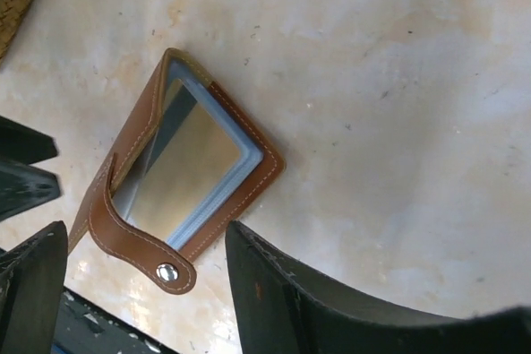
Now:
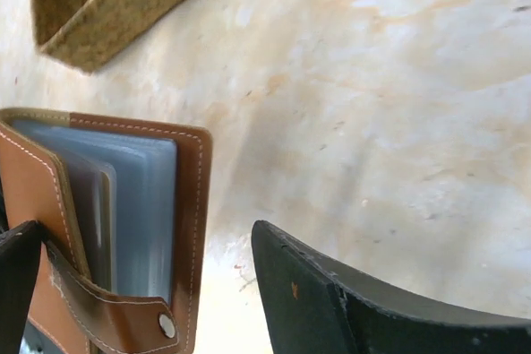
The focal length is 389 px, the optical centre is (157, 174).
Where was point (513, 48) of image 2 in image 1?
out of view
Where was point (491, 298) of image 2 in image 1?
[472, 163]
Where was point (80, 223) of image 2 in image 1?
moved
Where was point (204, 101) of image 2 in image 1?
[113, 58]
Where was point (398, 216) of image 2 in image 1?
[348, 108]
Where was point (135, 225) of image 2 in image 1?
moved
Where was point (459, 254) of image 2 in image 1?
[425, 125]
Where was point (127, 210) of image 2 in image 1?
moved
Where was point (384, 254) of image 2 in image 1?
[347, 155]
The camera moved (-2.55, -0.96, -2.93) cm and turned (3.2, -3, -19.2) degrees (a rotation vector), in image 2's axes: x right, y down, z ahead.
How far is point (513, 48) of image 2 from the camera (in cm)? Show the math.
Match in image 1: out of view, so can't triangulate
Estimated depth ≈ 15.7 cm
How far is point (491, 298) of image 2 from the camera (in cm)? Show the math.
Match in image 1: (472, 163)
Lens distortion: too large to triangulate
Estimated depth ≈ 15.6 cm
